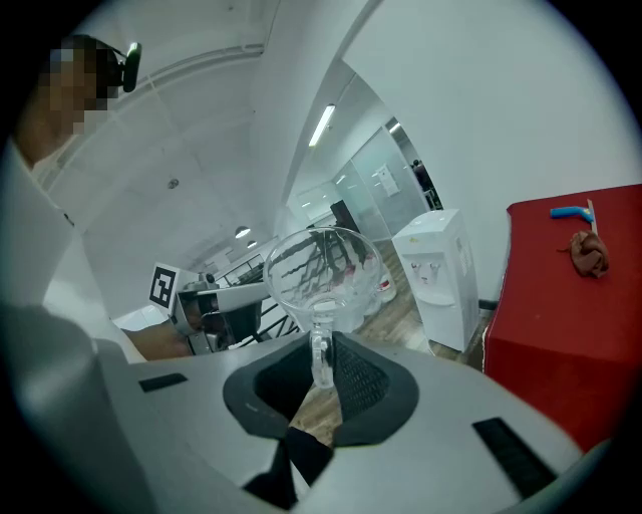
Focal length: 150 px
point <315, 363> compared to point <194, 200>, nearer	Point <315, 363>
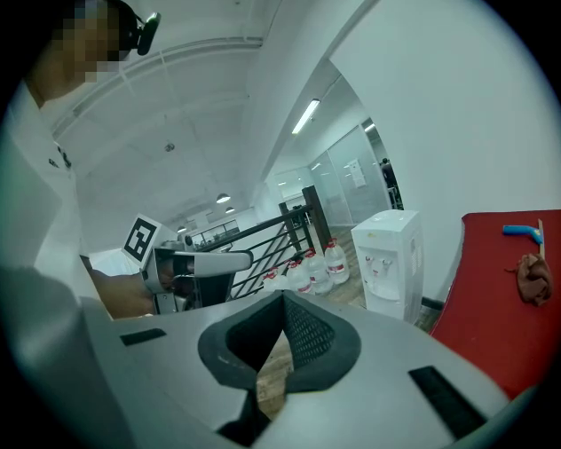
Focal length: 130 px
point <195, 294> compared to point <375, 253>, nearer	Point <195, 294>
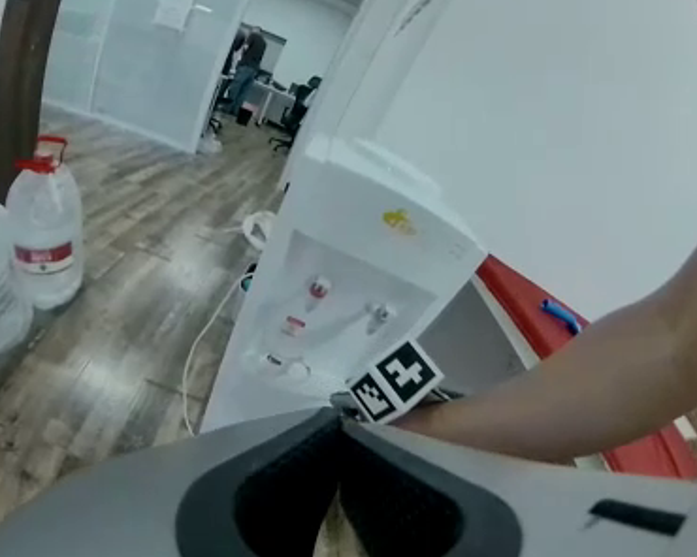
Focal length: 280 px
point <460, 461> compared to point <306, 70>, nearer	Point <460, 461>
